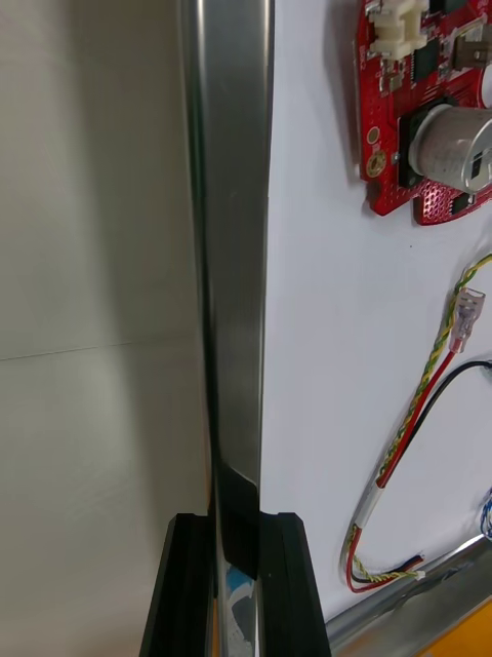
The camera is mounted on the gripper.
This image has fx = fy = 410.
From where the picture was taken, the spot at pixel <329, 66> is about 5 inches away.
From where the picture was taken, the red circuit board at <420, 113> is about 5 inches away.
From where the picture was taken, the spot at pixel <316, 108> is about 5 inches away.
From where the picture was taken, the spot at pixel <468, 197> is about 6 inches away.
